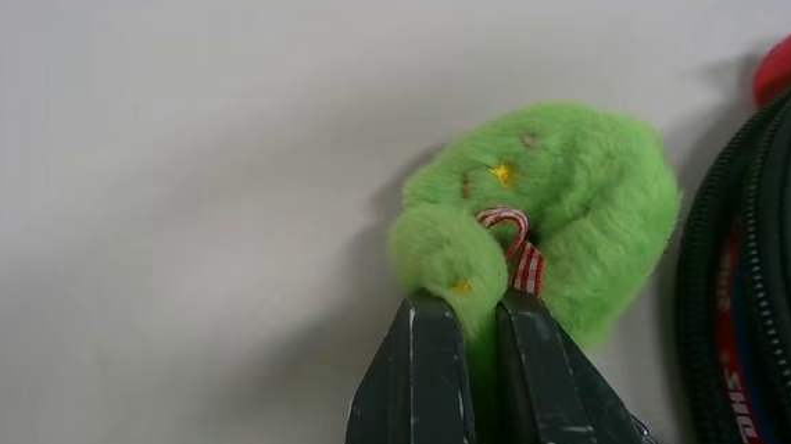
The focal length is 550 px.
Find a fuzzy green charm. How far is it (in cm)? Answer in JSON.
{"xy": [565, 192], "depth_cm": 10.4}
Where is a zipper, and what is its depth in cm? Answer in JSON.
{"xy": [752, 297], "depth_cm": 10.5}
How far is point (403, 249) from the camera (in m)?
0.099
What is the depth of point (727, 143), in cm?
13.8
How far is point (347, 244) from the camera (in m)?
0.124
